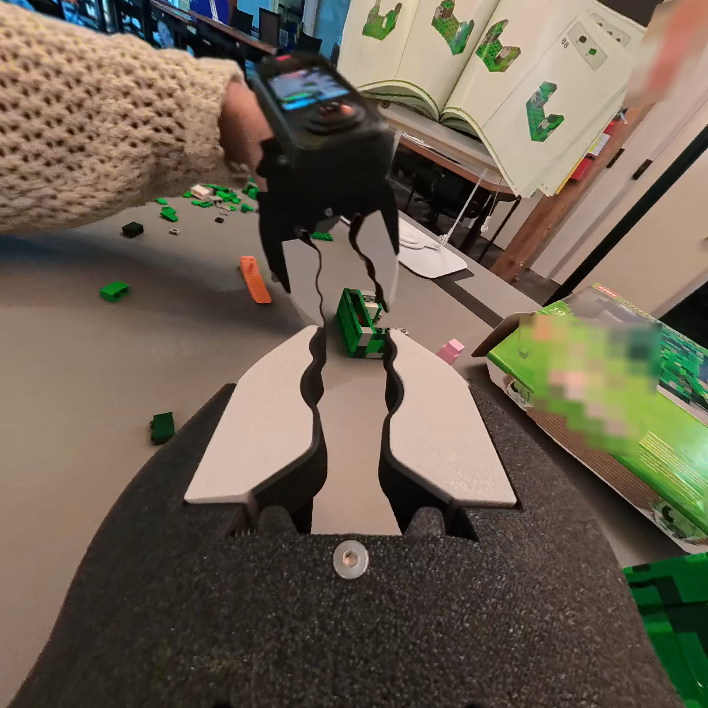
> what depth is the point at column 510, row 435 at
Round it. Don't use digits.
eight centimetres
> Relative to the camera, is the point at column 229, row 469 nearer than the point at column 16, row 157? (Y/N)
Y
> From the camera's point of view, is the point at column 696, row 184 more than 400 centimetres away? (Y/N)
N
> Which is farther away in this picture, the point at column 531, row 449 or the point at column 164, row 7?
the point at column 164, row 7
